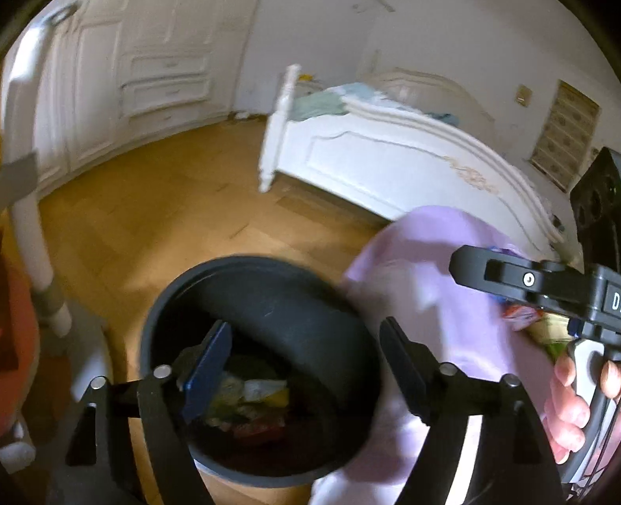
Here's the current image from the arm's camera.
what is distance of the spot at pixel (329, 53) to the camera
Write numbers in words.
seven feet
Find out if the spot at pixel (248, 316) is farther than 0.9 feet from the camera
yes
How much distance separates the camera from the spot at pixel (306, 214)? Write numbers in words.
four feet
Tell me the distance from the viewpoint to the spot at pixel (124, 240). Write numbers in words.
three feet
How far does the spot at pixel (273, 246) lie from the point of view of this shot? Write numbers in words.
three feet
